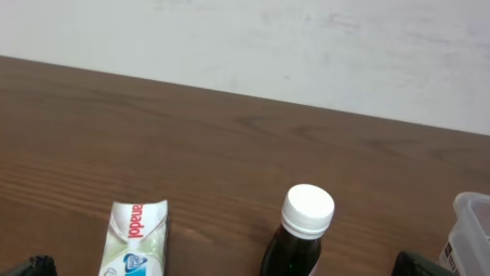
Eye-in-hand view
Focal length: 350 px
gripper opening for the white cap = 2.8 cm
